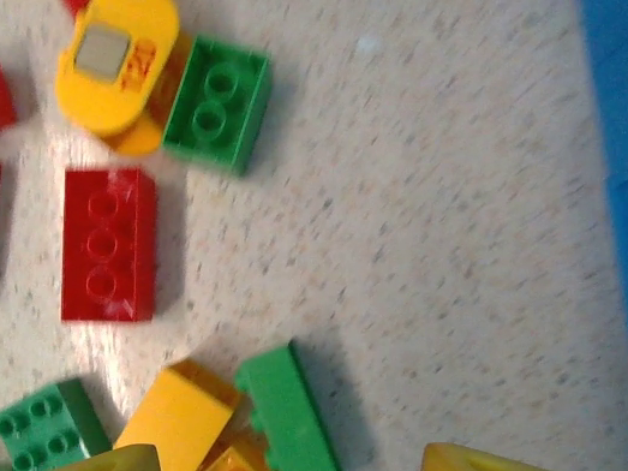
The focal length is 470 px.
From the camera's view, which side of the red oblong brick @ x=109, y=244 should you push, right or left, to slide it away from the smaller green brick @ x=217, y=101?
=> right
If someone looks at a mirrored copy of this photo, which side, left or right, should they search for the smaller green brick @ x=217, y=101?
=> right
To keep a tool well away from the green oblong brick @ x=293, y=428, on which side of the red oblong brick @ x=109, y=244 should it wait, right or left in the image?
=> left
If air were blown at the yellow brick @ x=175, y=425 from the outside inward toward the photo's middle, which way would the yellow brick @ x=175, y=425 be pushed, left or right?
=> right
